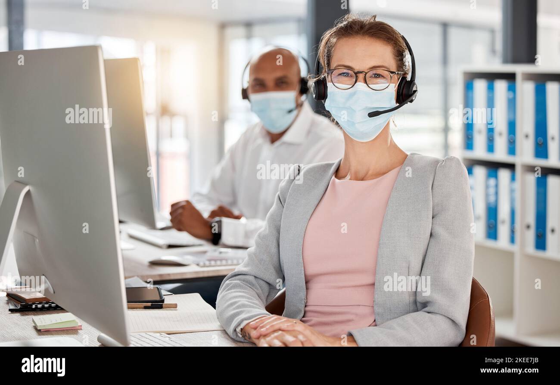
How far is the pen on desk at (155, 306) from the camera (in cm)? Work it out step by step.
Edge pixels: (127, 305), (177, 305)
True size ≈ 12.0 cm
Size in the image = 177 - 127 = 50 px
Focal length ≈ 610 px
Distance = focal length · true size / size in the image = 610 · 12.0 / 50 = 146.4 cm
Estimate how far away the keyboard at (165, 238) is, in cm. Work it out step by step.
Edge pixels: (130, 238), (200, 240)
True size ≈ 26.4 cm
Size in the image = √((200 - 130)² + (240 - 238)²) = 70 px
Distance = focal length · true size / size in the image = 610 · 26.4 / 70 = 230.1 cm
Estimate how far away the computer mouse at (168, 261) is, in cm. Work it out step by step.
Edge pixels: (149, 260), (193, 261)
True size ≈ 14.2 cm
Size in the image = √((193 - 149)² + (261 - 260)²) = 44 px
Distance = focal length · true size / size in the image = 610 · 14.2 / 44 = 196.9 cm
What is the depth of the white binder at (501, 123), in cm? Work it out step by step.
Edge pixels: (500, 80), (500, 156)
True size ≈ 39.1 cm
Size in the image = 156 - 80 = 76 px
Distance = focal length · true size / size in the image = 610 · 39.1 / 76 = 313.8 cm
